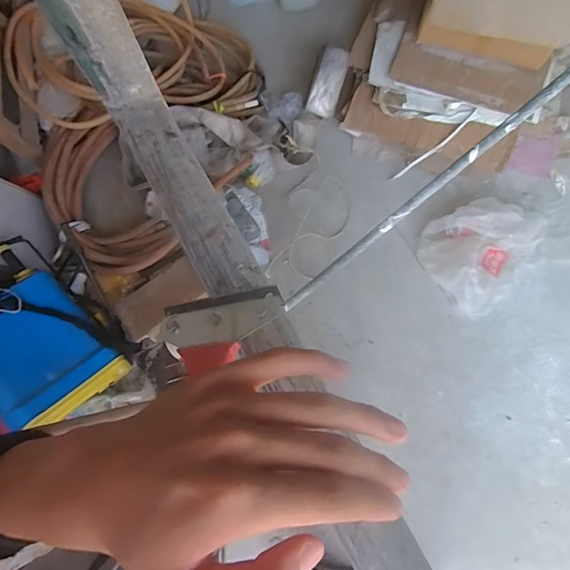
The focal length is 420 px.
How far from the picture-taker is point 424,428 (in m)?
1.330

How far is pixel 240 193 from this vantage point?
1.415 meters

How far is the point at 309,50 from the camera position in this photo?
180.7 centimetres

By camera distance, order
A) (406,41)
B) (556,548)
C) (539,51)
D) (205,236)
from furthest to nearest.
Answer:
1. (406,41)
2. (539,51)
3. (556,548)
4. (205,236)

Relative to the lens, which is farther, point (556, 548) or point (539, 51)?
point (539, 51)

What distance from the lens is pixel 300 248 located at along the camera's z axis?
4.896 feet

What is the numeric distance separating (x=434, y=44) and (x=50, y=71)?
1435 mm

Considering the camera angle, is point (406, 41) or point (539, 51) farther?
point (406, 41)

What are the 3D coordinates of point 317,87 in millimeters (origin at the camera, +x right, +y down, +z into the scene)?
(119, -725, 1531)

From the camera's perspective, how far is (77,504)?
0.189 metres

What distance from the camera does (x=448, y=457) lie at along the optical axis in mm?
1312

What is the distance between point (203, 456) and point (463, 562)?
4.723 ft

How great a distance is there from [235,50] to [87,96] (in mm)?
619

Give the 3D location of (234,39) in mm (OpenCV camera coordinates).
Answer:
(-204, -993, 1692)

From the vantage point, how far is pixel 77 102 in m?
1.564

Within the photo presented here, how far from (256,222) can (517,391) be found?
40.39 inches

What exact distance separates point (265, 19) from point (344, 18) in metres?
0.348

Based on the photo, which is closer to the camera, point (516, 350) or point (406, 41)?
point (516, 350)

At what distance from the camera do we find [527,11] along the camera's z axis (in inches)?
50.69

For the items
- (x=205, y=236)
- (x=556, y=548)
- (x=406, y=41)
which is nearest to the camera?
(x=205, y=236)

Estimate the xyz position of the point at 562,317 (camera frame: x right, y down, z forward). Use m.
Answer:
(0.963, 0.112, 1.447)

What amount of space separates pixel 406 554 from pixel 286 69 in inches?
77.90

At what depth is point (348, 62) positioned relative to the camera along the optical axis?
157.8 cm
